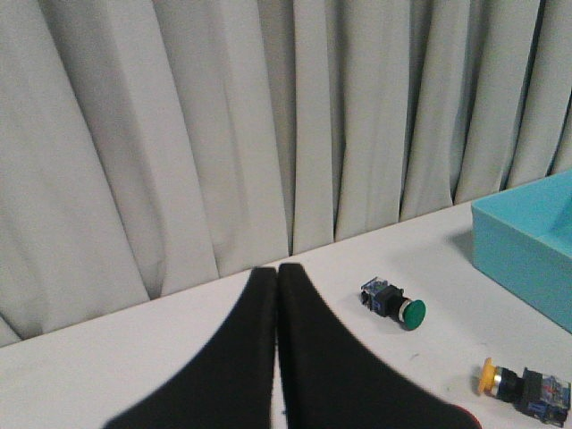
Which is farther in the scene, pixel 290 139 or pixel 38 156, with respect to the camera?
pixel 290 139

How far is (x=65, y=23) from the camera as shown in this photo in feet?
1.43

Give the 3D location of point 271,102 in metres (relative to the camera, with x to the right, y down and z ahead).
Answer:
(-0.019, -0.116, 0.551)

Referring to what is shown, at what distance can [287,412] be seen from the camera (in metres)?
0.08

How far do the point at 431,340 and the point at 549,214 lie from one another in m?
0.30

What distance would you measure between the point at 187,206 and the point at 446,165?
1.399 feet

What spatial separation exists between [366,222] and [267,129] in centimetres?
25.2

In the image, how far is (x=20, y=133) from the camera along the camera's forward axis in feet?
1.48

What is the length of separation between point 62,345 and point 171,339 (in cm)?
14.2

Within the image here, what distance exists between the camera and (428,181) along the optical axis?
0.72m

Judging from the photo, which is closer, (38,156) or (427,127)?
(38,156)

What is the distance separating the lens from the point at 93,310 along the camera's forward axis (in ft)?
1.95

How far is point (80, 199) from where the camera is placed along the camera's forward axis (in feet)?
1.66

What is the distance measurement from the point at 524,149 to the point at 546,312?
1.215 ft

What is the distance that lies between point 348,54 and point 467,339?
37.9cm

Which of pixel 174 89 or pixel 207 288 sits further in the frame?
pixel 207 288

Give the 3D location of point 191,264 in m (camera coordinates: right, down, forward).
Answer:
(-0.132, 0.098, 0.610)

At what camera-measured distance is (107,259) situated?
0.56 m

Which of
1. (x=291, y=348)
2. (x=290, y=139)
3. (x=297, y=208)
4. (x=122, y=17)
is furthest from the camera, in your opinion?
(x=297, y=208)

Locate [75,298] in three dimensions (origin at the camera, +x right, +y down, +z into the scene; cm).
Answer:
(-27.4, 13.5, 57.3)

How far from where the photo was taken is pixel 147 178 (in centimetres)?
52.0

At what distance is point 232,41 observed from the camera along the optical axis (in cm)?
49.2

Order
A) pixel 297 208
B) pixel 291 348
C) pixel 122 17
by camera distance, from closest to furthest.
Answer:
1. pixel 291 348
2. pixel 122 17
3. pixel 297 208
